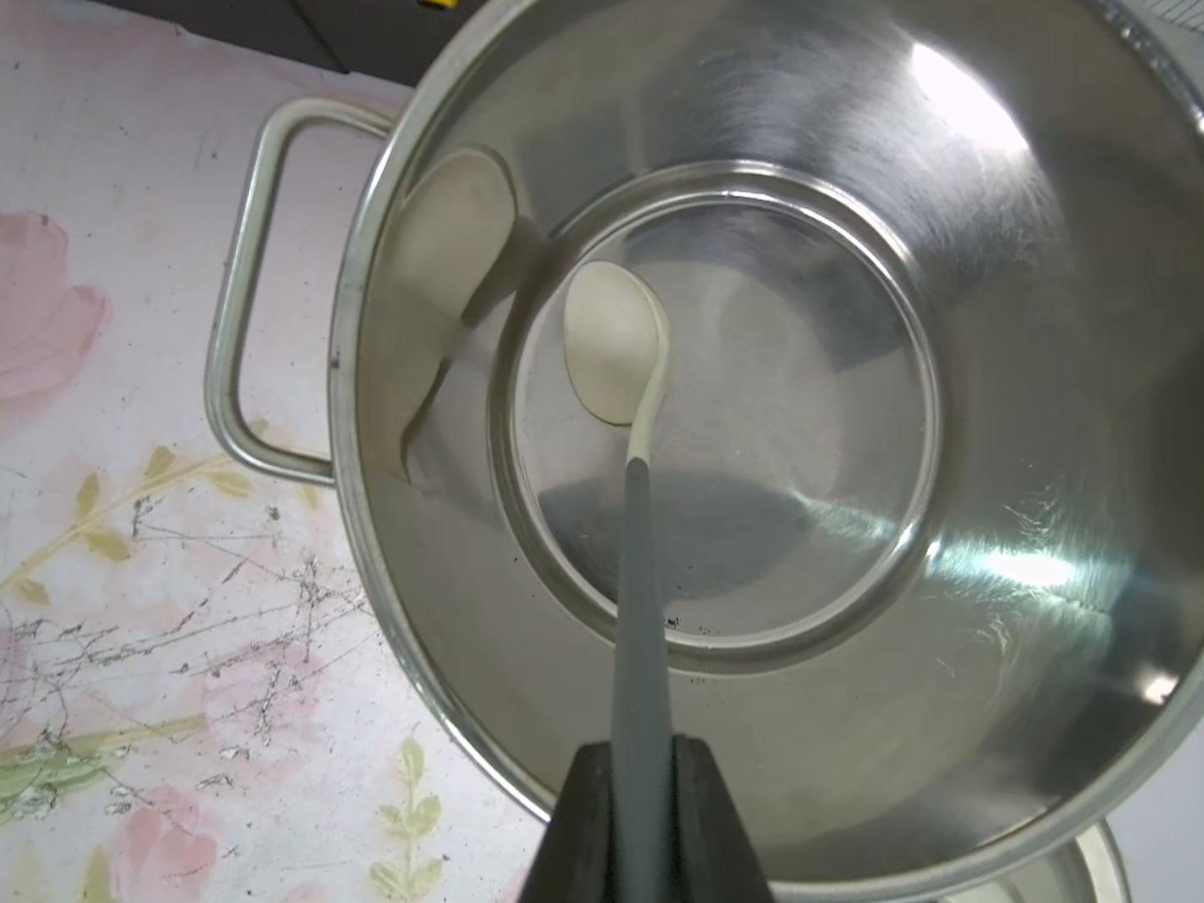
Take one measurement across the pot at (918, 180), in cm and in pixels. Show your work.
Physical size ≈ 26.3 cm
Opposite edges: (423, 698), (1202, 85)
Apparent size = √((1202 − 423)² + (698 − 85)²) = 991 px
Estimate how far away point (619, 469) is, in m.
0.32
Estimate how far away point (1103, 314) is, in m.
0.21
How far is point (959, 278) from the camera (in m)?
0.28
